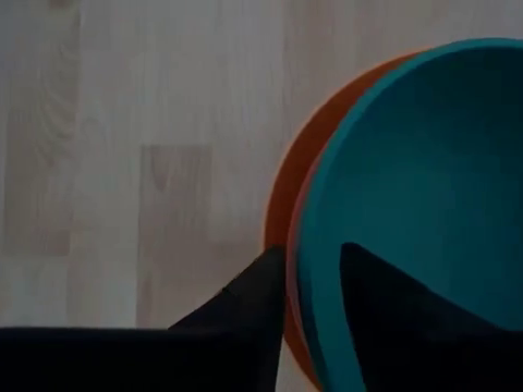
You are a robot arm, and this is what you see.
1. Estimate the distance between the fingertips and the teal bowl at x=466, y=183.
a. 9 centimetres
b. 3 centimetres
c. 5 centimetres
a
